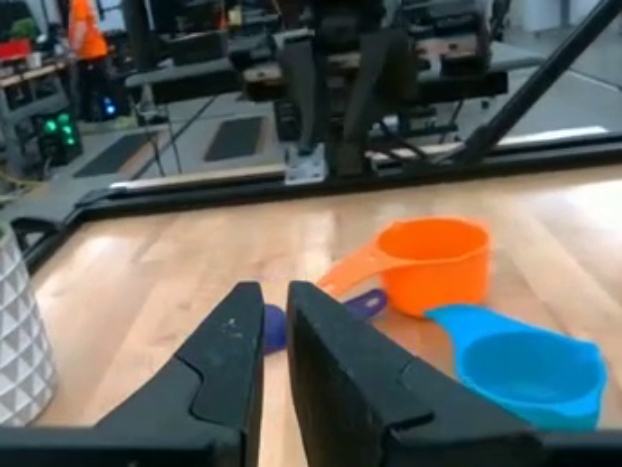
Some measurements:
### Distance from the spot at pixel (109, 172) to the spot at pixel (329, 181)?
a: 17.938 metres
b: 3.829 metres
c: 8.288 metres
b

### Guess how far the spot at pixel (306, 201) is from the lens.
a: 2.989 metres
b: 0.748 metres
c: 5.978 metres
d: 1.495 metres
b

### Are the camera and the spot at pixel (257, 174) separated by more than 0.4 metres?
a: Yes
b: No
a

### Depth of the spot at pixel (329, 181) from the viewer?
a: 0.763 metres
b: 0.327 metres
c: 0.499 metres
a

